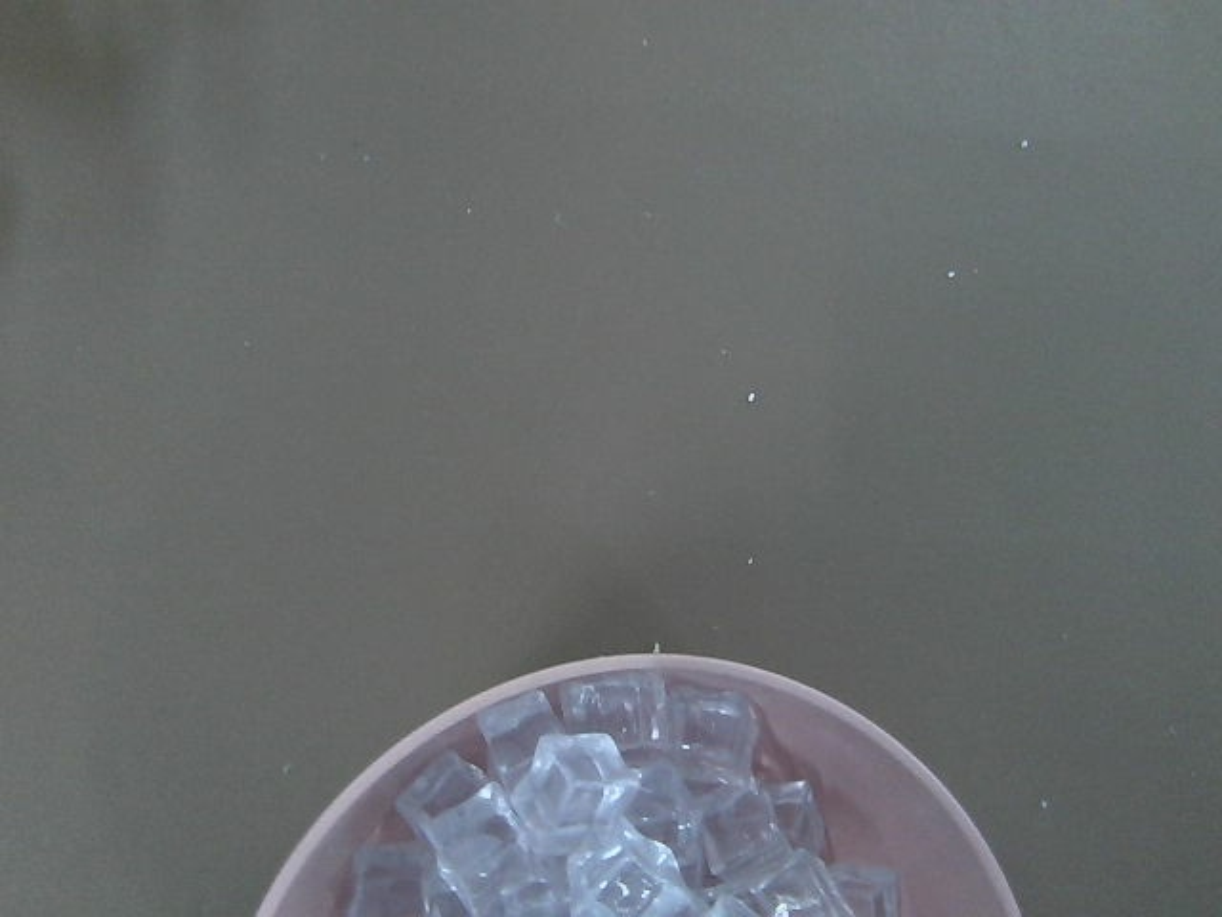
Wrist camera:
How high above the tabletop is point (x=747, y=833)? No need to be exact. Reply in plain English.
Point (x=747, y=833) is 6 cm above the tabletop.
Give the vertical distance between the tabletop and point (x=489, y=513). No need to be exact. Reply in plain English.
Point (x=489, y=513) is 0 cm above the tabletop.
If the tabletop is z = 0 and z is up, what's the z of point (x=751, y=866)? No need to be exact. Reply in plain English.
Relative to the tabletop, the height of point (x=751, y=866) is 6 cm.
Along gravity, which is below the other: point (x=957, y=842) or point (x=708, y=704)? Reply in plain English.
Of point (x=957, y=842) and point (x=708, y=704), point (x=708, y=704) is lower.
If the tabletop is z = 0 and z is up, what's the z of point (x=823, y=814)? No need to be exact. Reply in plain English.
Point (x=823, y=814) is 4 cm above the tabletop.
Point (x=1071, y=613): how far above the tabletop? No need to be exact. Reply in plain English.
Relative to the tabletop, the height of point (x=1071, y=613) is 0 cm.
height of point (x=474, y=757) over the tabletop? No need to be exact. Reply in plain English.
Point (x=474, y=757) is 6 cm above the tabletop.
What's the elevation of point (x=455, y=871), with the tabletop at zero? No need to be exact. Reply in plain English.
Relative to the tabletop, the height of point (x=455, y=871) is 7 cm.
